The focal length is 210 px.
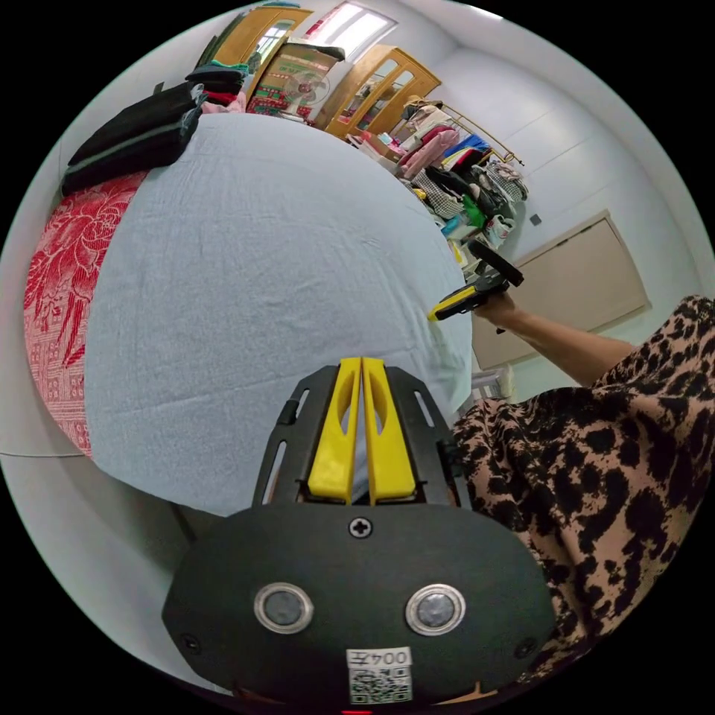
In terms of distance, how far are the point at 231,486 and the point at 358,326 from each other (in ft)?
0.904

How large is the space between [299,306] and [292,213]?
0.212 m

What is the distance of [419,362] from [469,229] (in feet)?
6.456

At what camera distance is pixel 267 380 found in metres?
0.227

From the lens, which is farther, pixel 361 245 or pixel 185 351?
pixel 361 245

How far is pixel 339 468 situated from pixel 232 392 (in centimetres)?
18.7

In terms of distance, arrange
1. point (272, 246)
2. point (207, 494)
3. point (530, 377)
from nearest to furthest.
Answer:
1. point (207, 494)
2. point (272, 246)
3. point (530, 377)

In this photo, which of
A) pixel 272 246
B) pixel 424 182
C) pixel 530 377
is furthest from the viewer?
pixel 530 377

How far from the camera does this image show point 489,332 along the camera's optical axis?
7.094ft

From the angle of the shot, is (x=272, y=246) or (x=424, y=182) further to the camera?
(x=424, y=182)

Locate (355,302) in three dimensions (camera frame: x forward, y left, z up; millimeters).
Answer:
(340, 10, 101)

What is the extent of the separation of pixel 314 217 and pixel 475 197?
189.3 centimetres

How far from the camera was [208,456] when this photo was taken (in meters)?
0.166

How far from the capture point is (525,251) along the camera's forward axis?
5.206 ft

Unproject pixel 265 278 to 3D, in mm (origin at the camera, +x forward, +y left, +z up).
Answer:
(260, 133, 118)

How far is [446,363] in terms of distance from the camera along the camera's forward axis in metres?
0.446

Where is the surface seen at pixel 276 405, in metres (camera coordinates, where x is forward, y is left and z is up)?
(0.225, 0.096, -0.047)

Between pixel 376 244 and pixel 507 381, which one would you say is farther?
pixel 507 381

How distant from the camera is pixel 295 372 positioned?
9.81 inches

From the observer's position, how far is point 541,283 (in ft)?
5.150

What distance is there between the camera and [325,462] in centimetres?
6.8

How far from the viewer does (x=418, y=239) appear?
22.49 inches

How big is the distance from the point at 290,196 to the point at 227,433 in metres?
0.438
